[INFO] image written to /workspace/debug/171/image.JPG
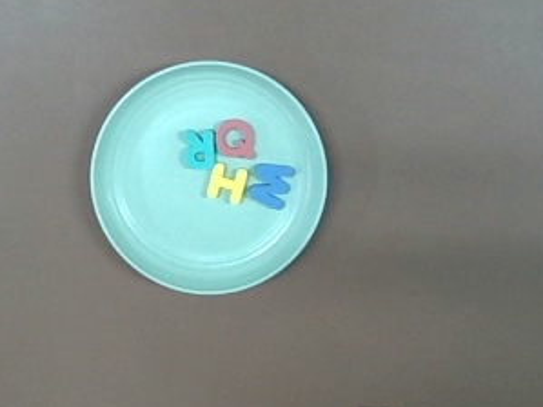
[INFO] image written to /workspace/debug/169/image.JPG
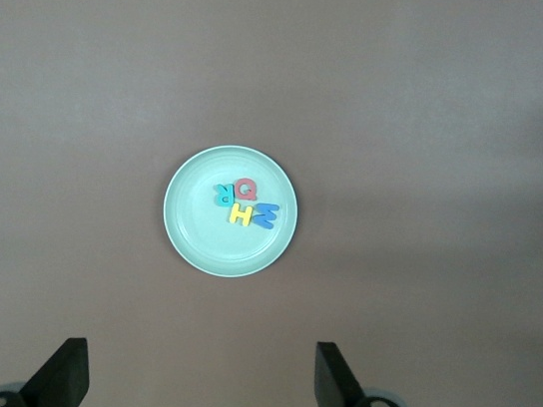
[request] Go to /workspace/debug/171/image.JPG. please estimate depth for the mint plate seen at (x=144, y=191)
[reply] Close to 24.4 inches.
